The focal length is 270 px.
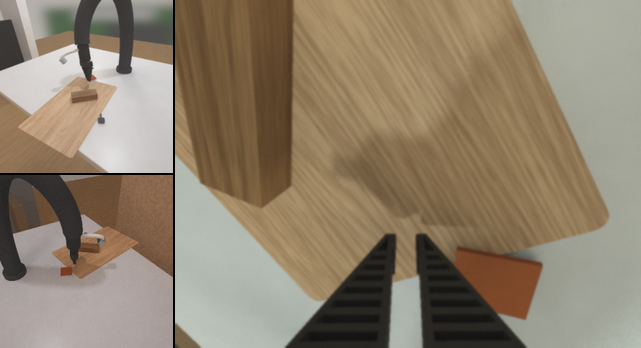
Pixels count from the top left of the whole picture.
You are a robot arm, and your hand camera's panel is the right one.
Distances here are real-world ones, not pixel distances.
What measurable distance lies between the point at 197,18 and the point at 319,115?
6.1 centimetres

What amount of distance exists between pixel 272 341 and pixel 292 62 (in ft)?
1.020

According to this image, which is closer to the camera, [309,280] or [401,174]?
[401,174]

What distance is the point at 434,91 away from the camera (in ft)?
0.395

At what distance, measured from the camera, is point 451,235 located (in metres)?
0.156

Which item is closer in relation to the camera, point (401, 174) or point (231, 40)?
point (231, 40)

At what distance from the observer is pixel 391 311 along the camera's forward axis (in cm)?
21.1

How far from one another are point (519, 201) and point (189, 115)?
0.171m

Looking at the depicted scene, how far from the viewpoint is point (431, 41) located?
11.1cm

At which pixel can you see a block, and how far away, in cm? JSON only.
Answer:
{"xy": [238, 93], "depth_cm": 11.9}

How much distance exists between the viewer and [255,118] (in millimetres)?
122

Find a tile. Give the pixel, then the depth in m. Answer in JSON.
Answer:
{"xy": [501, 279], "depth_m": 0.156}

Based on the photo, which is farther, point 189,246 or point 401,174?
point 189,246

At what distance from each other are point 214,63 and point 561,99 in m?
0.149

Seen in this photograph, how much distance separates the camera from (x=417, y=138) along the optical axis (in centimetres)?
13.3

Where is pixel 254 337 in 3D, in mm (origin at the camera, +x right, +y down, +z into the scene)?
(-178, 191, 308)

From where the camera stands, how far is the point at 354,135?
0.143m

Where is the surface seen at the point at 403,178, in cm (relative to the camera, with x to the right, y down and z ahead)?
(-0.2, 0.2, 14.7)

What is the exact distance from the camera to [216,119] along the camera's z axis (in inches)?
5.09
